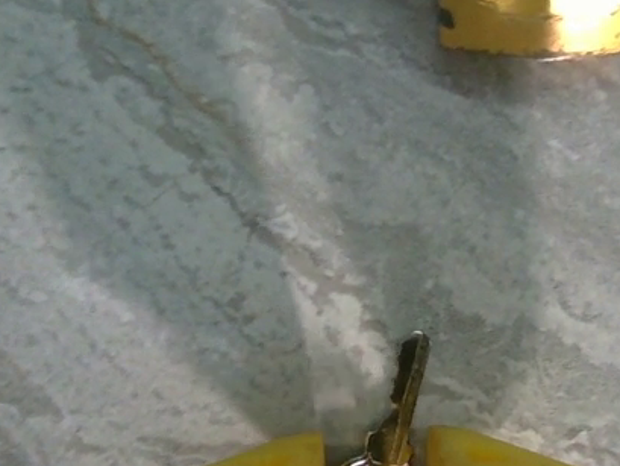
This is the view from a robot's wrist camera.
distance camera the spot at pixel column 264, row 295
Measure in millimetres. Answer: 96
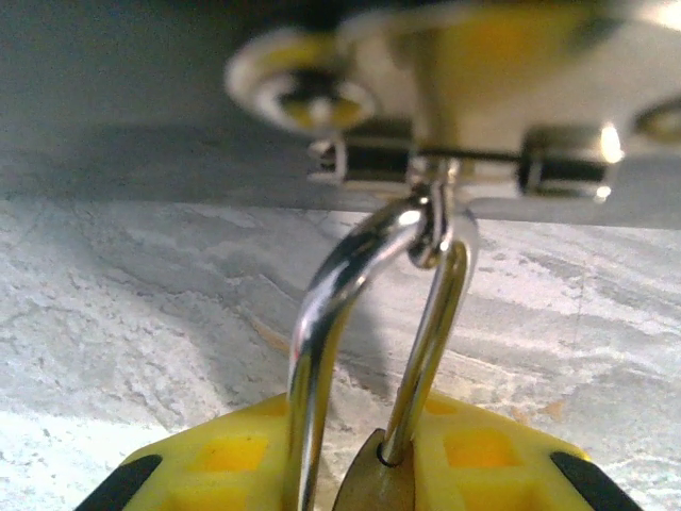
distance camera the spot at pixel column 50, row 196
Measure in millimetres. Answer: 106
